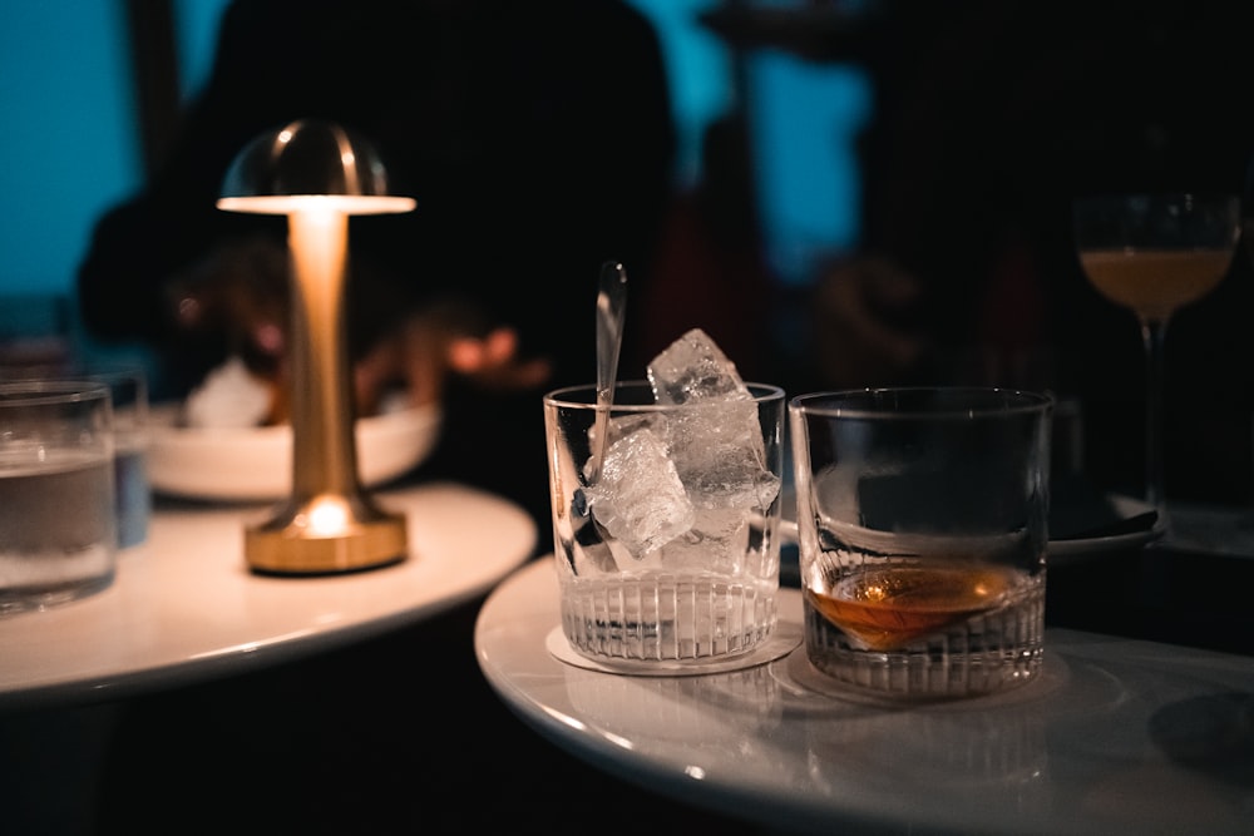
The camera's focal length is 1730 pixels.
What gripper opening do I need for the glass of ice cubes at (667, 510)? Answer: 3.4 inches
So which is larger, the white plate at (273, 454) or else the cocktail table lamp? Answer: the cocktail table lamp
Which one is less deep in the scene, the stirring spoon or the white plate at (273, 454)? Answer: the stirring spoon
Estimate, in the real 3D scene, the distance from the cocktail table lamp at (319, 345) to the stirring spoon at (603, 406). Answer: 8.5 inches
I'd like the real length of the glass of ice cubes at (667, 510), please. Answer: 5.0 inches
